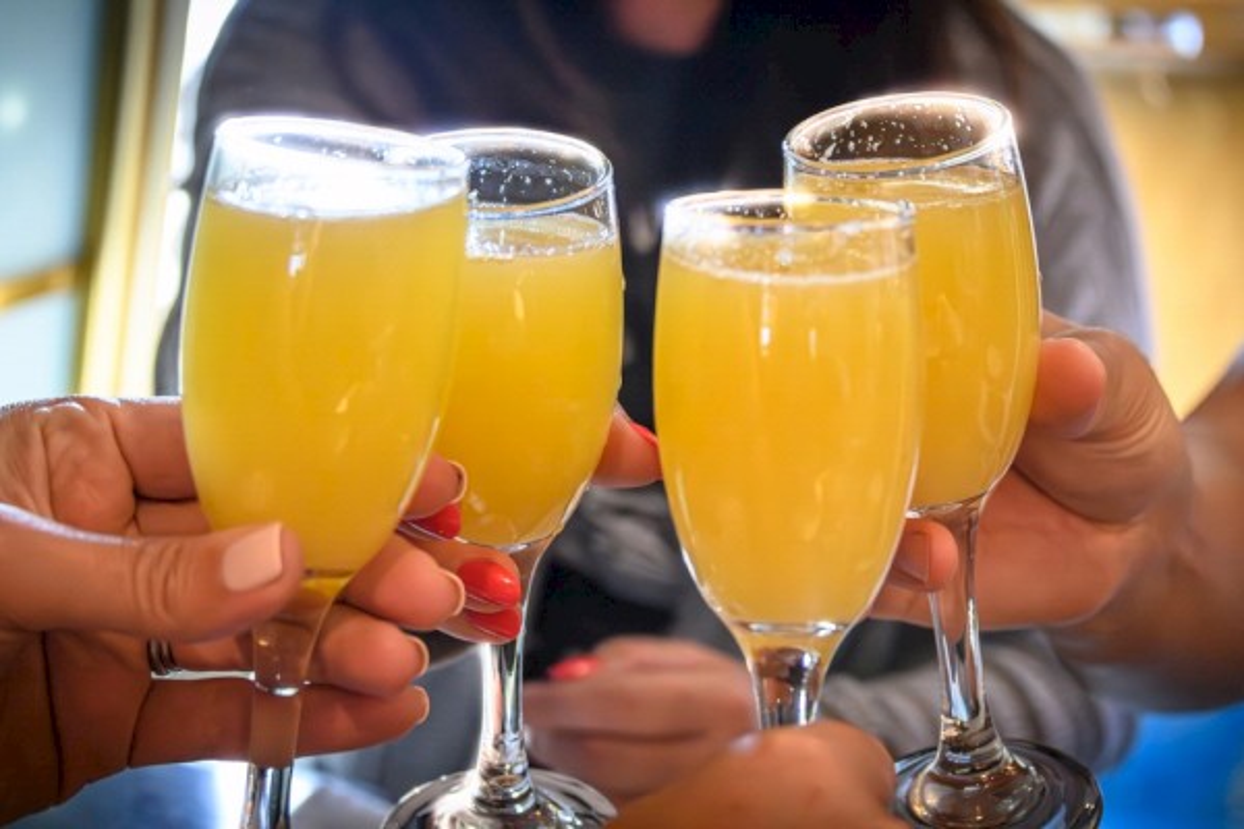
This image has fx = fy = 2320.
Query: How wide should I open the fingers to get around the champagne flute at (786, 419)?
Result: I'd say 5.3 centimeters.
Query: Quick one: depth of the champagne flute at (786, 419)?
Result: 46.3 centimeters from the camera.
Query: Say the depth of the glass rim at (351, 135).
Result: 48.6 centimeters from the camera.
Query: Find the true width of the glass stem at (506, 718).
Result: My estimate is 0.9 centimeters.
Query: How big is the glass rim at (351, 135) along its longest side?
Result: Around 5.3 centimeters long.
